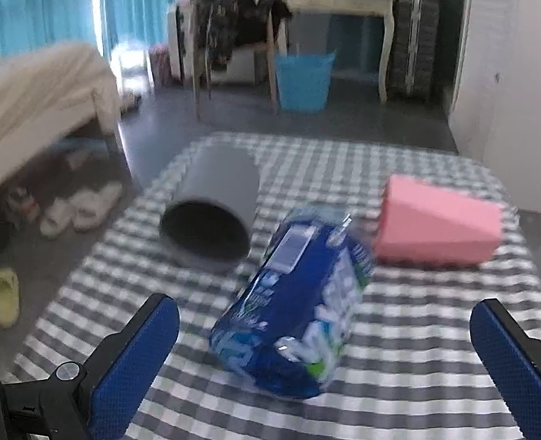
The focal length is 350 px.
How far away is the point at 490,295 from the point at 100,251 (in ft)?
1.12

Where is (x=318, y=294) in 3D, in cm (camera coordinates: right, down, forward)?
(2.4, 3.8, 17.5)

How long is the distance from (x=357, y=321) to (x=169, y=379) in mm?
133

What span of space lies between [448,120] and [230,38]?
52.52 inches

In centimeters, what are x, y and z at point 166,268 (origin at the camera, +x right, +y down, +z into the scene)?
(-8.8, 4.1, 28.5)

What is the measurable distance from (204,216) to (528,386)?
11.28 inches

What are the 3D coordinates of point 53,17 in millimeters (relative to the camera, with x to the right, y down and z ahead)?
(-2103, -1769, 2376)

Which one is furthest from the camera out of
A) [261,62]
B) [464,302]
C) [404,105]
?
[261,62]

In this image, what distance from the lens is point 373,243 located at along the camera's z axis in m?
0.29

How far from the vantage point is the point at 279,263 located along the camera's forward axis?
0.627 feet

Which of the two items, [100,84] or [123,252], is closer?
[123,252]

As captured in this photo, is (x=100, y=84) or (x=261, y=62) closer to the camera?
(x=100, y=84)

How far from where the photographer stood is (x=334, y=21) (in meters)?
2.23

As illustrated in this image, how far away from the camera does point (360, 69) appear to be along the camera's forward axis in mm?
2390

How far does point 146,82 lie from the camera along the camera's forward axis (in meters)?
2.56

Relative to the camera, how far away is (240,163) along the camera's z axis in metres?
0.30

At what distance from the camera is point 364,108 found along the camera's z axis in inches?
78.64

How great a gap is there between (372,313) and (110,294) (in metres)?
0.20

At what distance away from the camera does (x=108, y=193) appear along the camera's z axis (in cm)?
133.0

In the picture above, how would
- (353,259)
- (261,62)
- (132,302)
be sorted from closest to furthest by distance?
(353,259), (132,302), (261,62)

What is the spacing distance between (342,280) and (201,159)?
0.17m

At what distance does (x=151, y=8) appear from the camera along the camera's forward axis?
279.0 centimetres

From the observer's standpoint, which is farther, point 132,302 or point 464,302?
point 132,302
